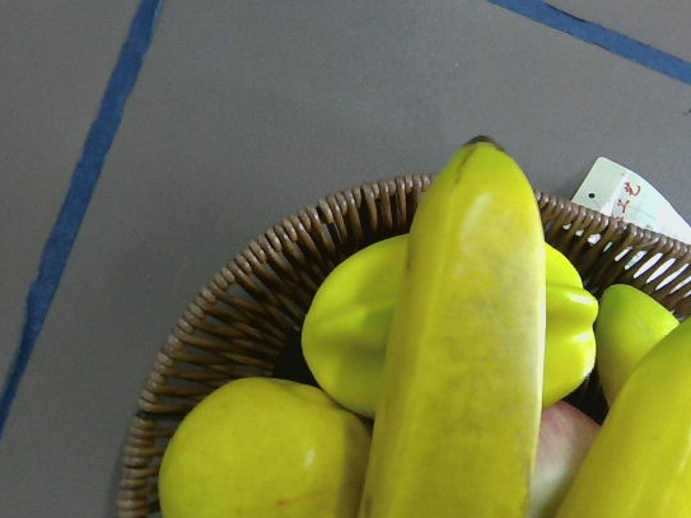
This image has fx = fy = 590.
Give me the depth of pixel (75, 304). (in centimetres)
approximately 24.0 centimetres

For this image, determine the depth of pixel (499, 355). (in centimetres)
approximately 14.7 centimetres

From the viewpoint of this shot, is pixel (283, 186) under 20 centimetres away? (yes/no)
no

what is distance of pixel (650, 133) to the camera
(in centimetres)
approximately 27.1 centimetres

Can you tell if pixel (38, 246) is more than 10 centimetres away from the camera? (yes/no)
yes

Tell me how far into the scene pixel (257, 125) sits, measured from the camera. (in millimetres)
approximately 249 millimetres

